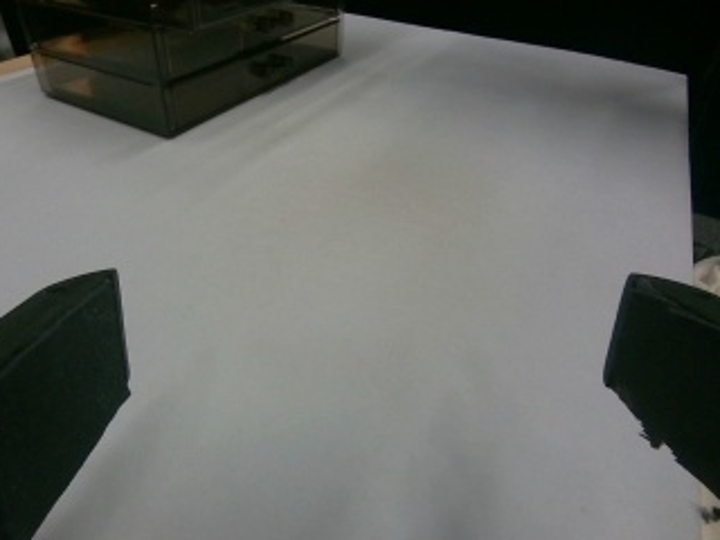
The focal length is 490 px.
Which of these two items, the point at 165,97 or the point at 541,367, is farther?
the point at 165,97

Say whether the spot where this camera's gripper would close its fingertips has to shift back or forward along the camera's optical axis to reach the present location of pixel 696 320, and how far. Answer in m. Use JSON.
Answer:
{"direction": "back", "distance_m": 0.037}

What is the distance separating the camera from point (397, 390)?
180 mm

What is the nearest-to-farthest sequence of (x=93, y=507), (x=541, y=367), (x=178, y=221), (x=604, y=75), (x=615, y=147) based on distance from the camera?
1. (x=93, y=507)
2. (x=541, y=367)
3. (x=178, y=221)
4. (x=615, y=147)
5. (x=604, y=75)

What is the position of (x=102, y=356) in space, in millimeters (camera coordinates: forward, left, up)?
(78, 43, -14)

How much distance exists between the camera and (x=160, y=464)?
0.488ft

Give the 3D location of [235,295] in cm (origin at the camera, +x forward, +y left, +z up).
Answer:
(21.0, 5.5, -1.1)

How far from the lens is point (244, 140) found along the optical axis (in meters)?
0.323

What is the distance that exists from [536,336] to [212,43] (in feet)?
0.892

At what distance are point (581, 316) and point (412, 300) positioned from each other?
7.4cm

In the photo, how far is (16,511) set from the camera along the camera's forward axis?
0.194 ft

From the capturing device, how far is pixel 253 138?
0.328 meters

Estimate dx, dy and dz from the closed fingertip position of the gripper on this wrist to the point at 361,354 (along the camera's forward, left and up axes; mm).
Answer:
(78, 0, -25)

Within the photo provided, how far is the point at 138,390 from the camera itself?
168 mm

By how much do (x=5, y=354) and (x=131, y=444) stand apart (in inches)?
4.26

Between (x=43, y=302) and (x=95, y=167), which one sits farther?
(x=95, y=167)

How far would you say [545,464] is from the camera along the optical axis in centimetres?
16.4

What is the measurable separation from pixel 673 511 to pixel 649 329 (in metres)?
0.108

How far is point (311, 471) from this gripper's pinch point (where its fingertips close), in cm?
7.0

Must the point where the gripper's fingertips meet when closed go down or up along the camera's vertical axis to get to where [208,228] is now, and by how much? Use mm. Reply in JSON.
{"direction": "up", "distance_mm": 29}

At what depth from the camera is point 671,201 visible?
0.308 m

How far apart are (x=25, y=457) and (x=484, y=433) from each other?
0.470 ft

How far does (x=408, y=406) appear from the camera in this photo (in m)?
0.175

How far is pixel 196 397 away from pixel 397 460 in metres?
0.072

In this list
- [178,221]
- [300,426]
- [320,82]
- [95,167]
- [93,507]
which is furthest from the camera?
[320,82]

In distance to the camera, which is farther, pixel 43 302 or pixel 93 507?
pixel 93 507

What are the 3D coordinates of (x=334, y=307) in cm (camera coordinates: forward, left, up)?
(21.0, 1.2, -1.6)
